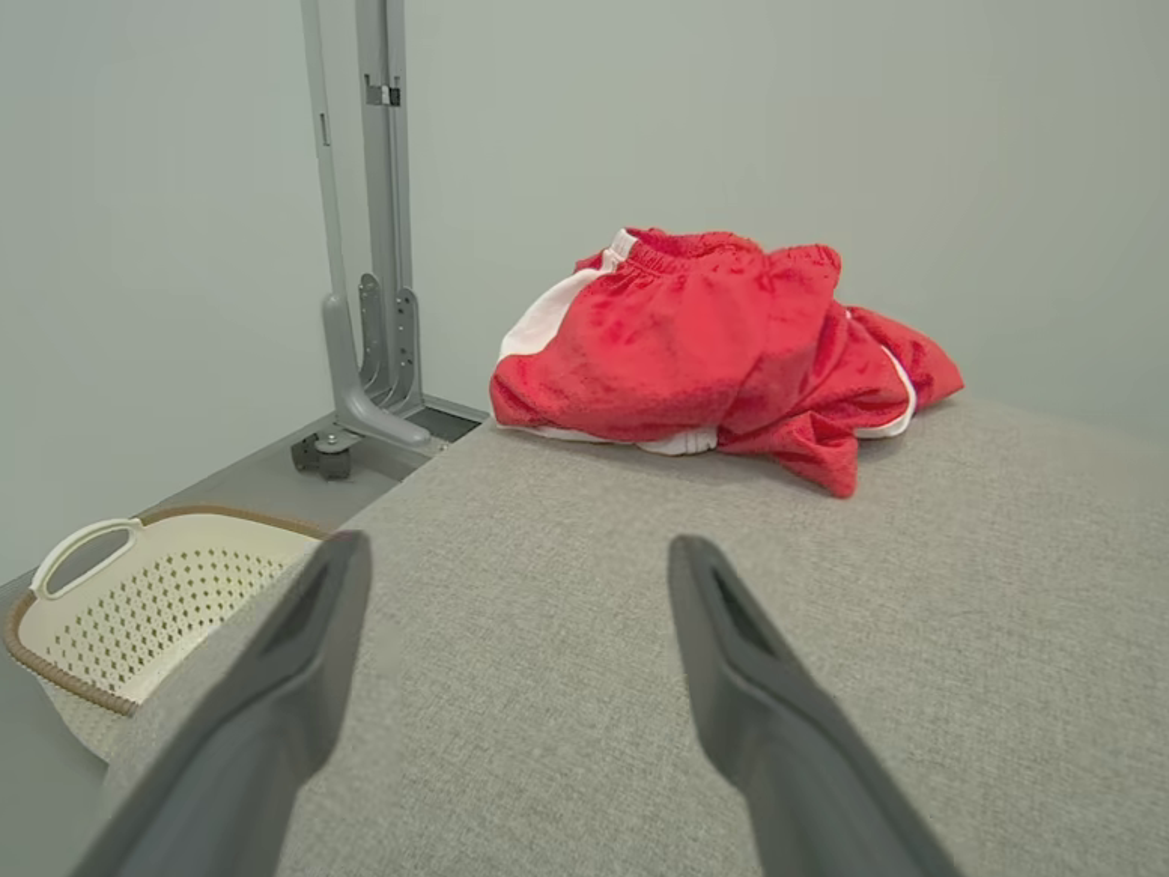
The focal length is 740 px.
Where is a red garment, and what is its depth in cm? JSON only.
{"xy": [721, 354], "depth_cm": 34.5}
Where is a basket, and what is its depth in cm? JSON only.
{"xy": [167, 602], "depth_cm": 73.5}
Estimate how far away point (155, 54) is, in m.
0.682
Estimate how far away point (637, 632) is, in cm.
28.2
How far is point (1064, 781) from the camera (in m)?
0.223
